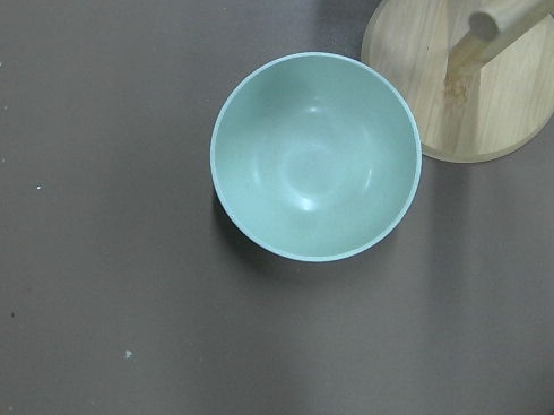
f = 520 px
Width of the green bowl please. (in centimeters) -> 13.2 cm
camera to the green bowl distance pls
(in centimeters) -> 37.9 cm
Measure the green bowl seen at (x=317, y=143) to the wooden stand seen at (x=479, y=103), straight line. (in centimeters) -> 12.1 cm
